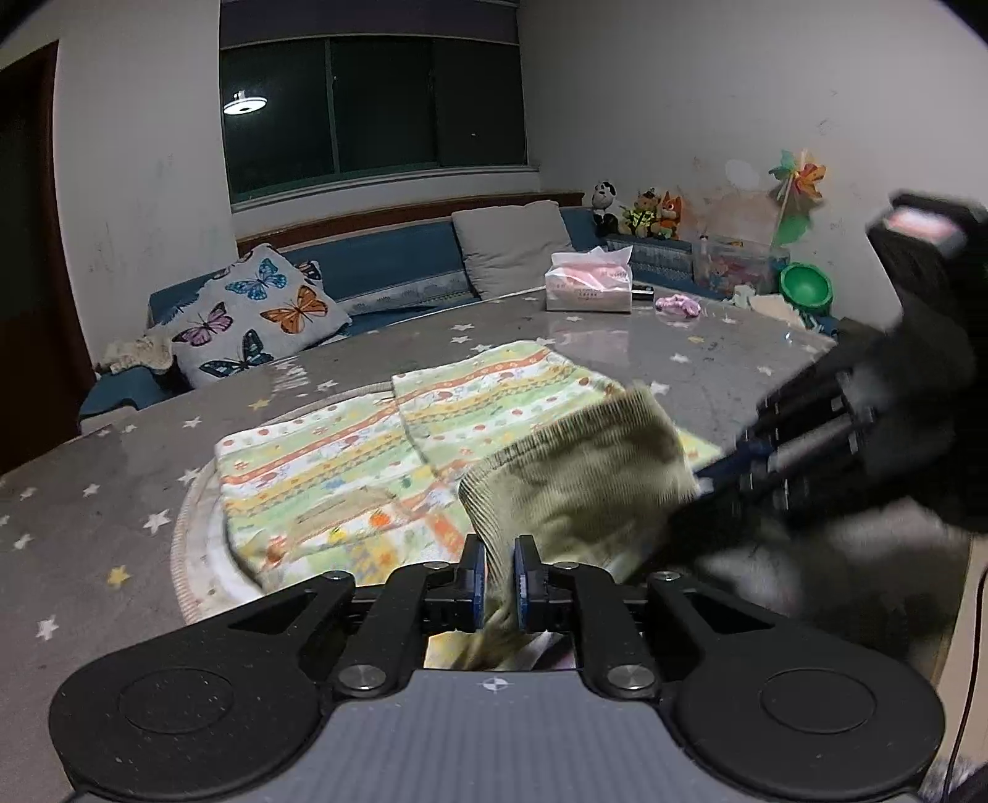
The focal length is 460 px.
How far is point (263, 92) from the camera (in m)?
1.820
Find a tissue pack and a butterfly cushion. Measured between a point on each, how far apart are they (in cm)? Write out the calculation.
Tissue pack: at (590, 288), depth ≈ 60.6 cm
Butterfly cushion: at (260, 315), depth ≈ 138.1 cm
Difference in the image plane ≈ 96.4 cm
Depth difference = 138.1 − 60.6 = 77.5 cm
Total distance = √(difference in the image plane² + depth difference²) = √(96.4² + 77.5²) = 123.7 cm
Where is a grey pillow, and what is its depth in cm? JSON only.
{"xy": [513, 248], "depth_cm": 204.6}
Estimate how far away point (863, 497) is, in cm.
12.7
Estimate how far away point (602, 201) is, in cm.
243.3
